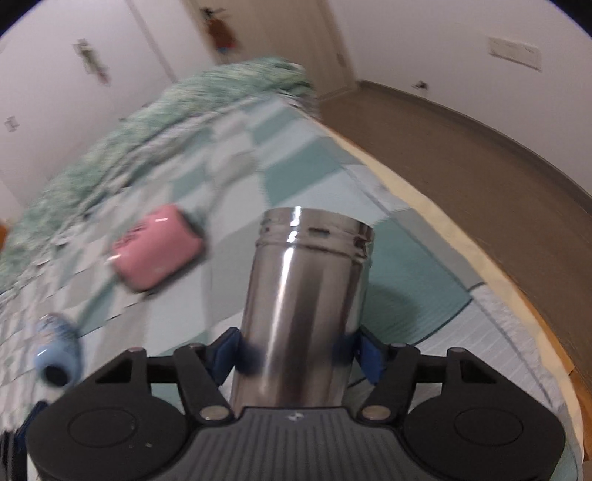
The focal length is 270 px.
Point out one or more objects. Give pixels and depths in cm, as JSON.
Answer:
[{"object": "shiny steel cup", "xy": [303, 296], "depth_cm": 10.5}, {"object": "brown floor", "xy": [481, 147], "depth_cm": 95.4}]

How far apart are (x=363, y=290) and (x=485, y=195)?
99.3 centimetres

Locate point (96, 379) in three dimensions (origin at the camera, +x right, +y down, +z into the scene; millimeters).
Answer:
(-59, 33, 61)

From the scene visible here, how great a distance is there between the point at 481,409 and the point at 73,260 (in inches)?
30.29

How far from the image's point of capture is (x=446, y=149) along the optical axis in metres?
1.025

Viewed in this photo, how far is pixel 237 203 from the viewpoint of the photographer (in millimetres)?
333

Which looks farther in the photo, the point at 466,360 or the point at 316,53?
the point at 316,53

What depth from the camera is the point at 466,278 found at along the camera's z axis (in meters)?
0.155

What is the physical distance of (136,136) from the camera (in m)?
0.668

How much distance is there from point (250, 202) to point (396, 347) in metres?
0.267

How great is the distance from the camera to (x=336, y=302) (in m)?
0.107

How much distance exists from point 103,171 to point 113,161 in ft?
0.166

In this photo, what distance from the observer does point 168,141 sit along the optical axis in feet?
2.148

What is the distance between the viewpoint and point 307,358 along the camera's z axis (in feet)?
0.340

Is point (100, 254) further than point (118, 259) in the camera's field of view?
Yes

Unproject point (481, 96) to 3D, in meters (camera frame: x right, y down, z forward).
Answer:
(0.835, -0.774, 0.852)

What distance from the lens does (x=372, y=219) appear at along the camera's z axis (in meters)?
0.224

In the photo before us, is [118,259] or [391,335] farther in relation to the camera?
[118,259]
